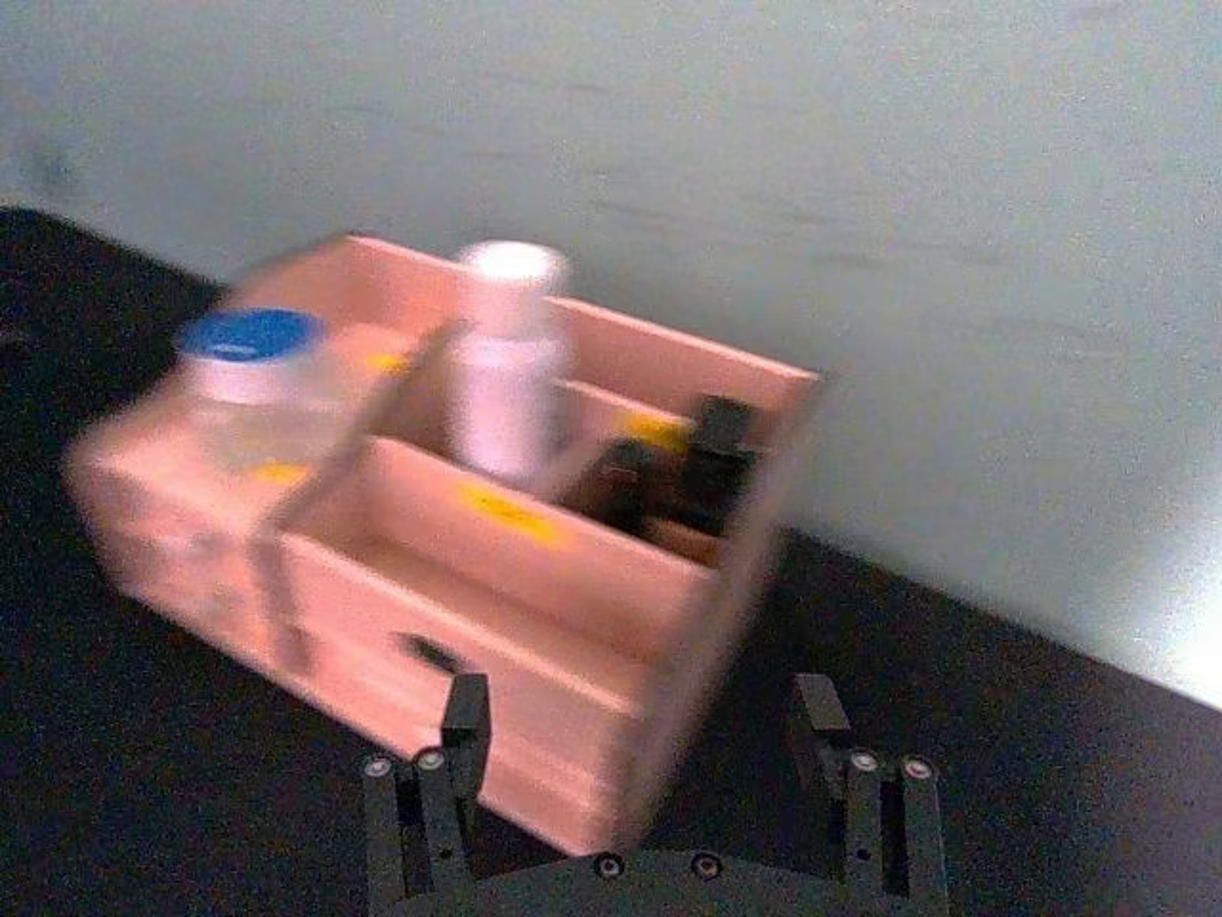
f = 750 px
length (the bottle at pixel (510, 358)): 9.9 cm
